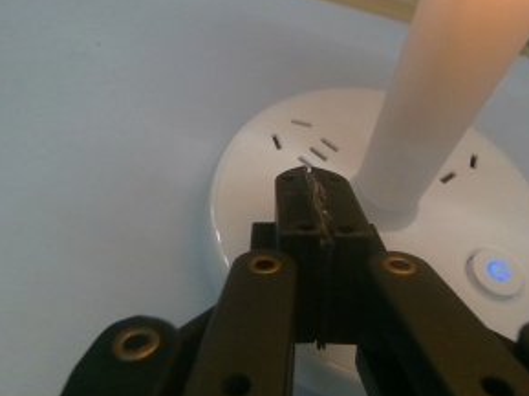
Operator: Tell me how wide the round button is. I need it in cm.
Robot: 1.6 cm
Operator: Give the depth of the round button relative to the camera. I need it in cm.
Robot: 12.0 cm
